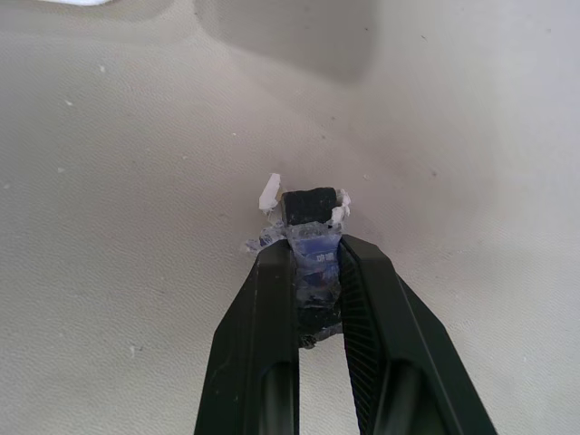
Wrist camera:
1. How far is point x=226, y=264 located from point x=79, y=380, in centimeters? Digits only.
4.7
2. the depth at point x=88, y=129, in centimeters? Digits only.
9.8
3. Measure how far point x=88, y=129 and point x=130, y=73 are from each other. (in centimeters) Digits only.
2.0
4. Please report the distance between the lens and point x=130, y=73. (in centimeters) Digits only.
10.2
